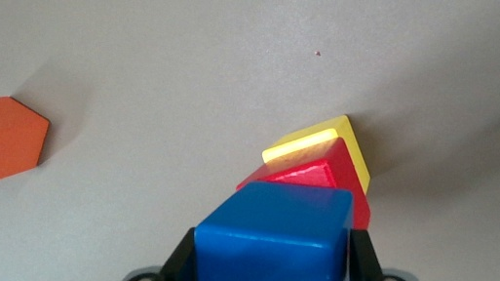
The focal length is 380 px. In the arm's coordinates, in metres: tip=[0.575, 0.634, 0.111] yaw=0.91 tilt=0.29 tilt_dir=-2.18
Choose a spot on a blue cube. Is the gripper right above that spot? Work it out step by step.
Blue cube: pixel (269, 264)
Where the gripper would land: (281, 248)
Error right in the picture ≈ 0.008 m (measured in the arm's xy plane; from this camera angle, the point appears left of the landing spot)
Error up in the picture ≈ 0.013 m (measured in the arm's xy plane; from this camera angle, the point appears below the landing spot)
Picture right, in the arm's axes = (cos(yaw), sin(yaw)) = (cos(0.91), sin(0.91)) = (0.614, 0.790)
Picture up, in the arm's axes = (-sin(yaw), cos(yaw)) = (-0.790, 0.614)
Move = error right × picture right + error up × picture up = 0.008 × (0.614, 0.790) + 0.013 × (-0.790, 0.614) = (-0.005, 0.014) m
Goal = tip + move = (0.575, 0.634) + (-0.005, 0.014) = (0.570, 0.648) m
Length of the move = √((-0.005)² + 0.014²) = 0.015 m
Lined up (within 0.02 m)? 0.015 < 0.02, so yes
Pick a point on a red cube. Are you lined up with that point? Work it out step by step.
Red cube: pixel (319, 174)
Where the gripper would land: (281, 248)
Error right in the picture ≈ 0.013 m
Error up in the picture ≈ 0.029 m
Picture right, in the arm's axes = (cos(yaw), sin(yaw)) = (cos(0.91), sin(0.91)) = (0.614, 0.790)
Picture up, in the arm's axes = (-sin(yaw), cos(yaw)) = (-0.790, 0.614)
Move = error right × picture right + error up × picture up = 0.013 × (0.614, 0.790) + 0.029 × (-0.790, 0.614) = (-0.015, 0.028) m
Goal = tip + move = (0.575, 0.634) + (-0.015, 0.028) = (0.560, 0.662) m
Length of the move = √((-0.015)² + 0.028²) = 0.032 m
Lined up (within 0.02 m)? 0.032 ≥ 0.02, so no
